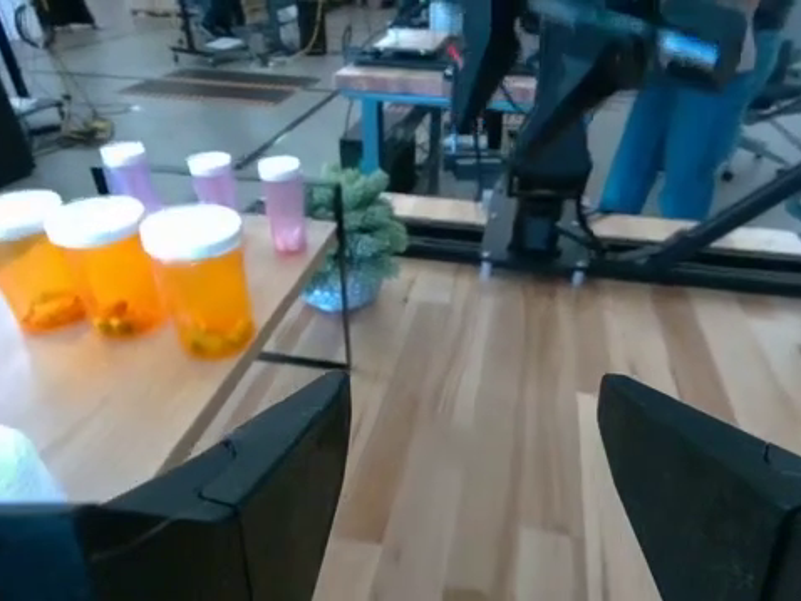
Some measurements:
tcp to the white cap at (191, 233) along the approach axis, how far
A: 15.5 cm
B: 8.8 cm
A: 15.5 cm
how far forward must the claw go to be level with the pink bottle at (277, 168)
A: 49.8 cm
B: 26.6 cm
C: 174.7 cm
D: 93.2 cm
B: 26.6 cm
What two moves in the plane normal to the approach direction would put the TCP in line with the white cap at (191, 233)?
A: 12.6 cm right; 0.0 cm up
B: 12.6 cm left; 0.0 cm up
B: 12.6 cm left; 0.0 cm up
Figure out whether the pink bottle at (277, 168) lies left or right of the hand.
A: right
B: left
B: left
